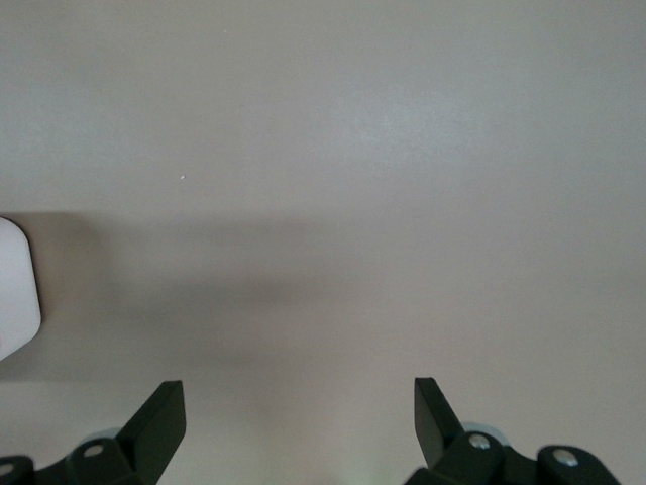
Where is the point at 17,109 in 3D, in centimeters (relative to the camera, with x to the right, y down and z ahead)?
(-42.9, -18.7, 53.9)

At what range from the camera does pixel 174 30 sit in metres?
0.514

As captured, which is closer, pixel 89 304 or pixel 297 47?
pixel 297 47

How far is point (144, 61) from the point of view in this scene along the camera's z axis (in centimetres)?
52.3

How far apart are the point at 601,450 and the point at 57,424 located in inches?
34.43

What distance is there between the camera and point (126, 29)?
51.6cm

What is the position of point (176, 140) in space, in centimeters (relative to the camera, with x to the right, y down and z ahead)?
(-20.8, -14.4, 54.2)

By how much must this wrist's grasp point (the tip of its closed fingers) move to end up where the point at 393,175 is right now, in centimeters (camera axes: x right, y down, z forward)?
(10.5, -15.5, 37.8)

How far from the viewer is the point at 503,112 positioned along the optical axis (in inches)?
20.54

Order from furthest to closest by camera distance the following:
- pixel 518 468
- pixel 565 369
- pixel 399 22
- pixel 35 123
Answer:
1. pixel 565 369
2. pixel 35 123
3. pixel 399 22
4. pixel 518 468

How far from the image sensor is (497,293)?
1.866ft

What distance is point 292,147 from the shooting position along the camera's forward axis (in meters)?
0.539

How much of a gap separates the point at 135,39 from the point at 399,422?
0.674 meters

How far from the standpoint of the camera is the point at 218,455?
2.084 feet

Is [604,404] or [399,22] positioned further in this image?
[604,404]

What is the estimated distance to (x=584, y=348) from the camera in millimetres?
580

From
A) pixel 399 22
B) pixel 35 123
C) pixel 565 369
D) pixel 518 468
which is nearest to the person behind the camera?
pixel 518 468

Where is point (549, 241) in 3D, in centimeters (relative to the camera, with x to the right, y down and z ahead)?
(31.9, -0.3, 55.2)

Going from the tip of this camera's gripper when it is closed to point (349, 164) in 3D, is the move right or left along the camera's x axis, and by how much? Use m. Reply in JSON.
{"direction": "right", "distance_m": 0.044}

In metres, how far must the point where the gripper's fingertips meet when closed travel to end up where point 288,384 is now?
0.473

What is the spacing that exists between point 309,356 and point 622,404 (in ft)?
1.597

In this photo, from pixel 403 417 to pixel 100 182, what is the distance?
57.6 cm

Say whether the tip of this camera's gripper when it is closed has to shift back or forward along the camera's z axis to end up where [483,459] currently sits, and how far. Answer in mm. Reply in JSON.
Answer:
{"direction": "back", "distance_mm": 67}

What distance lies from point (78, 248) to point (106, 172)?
4.85 inches

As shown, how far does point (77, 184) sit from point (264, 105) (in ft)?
0.966

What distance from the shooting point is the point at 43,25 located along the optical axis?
20.38 inches

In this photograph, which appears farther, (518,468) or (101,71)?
(101,71)
